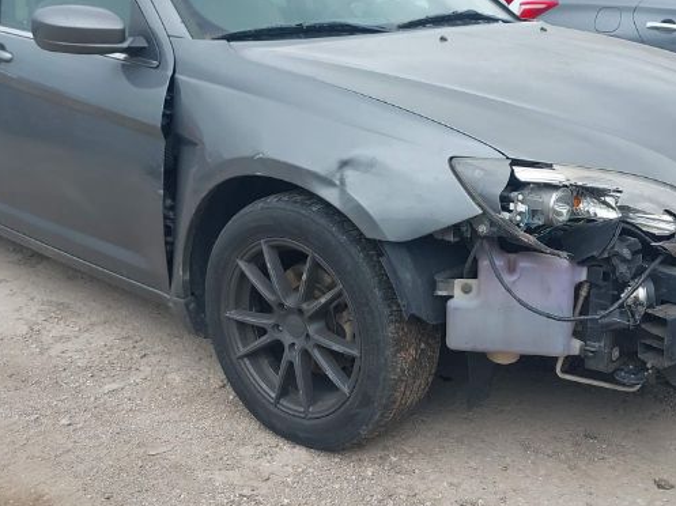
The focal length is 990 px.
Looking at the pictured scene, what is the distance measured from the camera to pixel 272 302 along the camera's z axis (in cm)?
294

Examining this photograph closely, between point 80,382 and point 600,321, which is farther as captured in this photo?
point 80,382

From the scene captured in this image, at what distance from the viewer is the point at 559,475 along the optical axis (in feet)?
9.30

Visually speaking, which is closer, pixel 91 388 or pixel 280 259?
pixel 280 259

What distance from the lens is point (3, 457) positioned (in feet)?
9.94

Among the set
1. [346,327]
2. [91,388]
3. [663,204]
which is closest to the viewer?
[663,204]

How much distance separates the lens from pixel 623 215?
2448 mm

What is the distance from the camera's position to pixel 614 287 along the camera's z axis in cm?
247

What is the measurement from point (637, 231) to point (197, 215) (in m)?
1.34

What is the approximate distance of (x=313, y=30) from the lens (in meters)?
3.25

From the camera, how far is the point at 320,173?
105 inches

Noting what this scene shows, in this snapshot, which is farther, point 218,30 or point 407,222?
point 218,30

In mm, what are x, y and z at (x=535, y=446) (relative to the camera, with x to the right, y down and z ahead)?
(597, 587, 2988)

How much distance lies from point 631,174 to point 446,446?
3.38 feet

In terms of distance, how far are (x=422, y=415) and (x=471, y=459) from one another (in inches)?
11.4

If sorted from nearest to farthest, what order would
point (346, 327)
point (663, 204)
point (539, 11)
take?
point (663, 204)
point (346, 327)
point (539, 11)

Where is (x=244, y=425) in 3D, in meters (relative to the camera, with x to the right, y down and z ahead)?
(-0.30, 0.54, 3.17)

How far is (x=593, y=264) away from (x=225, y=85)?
1.21m

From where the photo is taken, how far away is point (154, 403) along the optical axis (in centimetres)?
334

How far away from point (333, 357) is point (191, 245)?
0.60 meters

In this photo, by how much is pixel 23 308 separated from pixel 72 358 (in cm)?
63

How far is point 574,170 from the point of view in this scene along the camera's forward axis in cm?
247

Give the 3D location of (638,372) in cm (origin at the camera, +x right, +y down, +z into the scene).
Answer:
(79, 31, 257)
